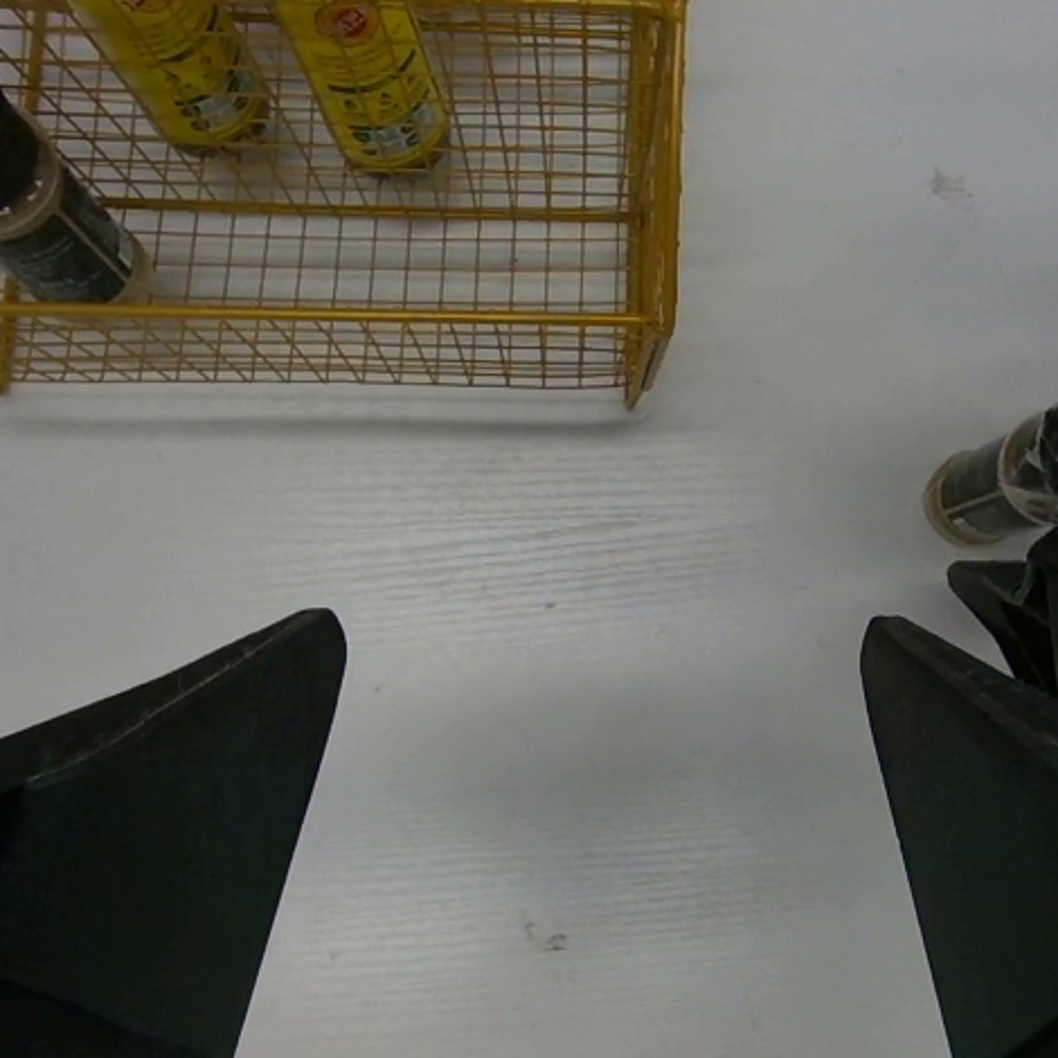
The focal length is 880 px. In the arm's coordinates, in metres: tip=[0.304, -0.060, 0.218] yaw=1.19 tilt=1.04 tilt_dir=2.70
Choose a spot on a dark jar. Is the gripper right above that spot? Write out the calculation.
Dark jar: pixel (14, 169)
Where the gripper would land: (571, 652)
Error right in the image ≈ -0.151 m
Error up in the image ≈ 0.124 m
Image right, in the arm's axes = (cos(yaw), sin(yaw)) = (cos(1.19), sin(1.19)) = (0.372, 0.928)
Image up, in the arm's axes = (-sin(yaw), cos(yaw)) = (-0.928, 0.372)
Move = error right * image right + error up * image up = -0.151 * (0.372, 0.928) + 0.124 * (-0.928, 0.372) = (-0.171, -0.094) m
Target = tip + move = (0.304, -0.060) + (-0.171, -0.094) = (0.133, -0.154) m
Length of the move = sqrt((-0.171)^2 + (-0.094)^2) = 0.195 m
Lined up (within 0.02 m)? 0.195 >= 0.02, so no
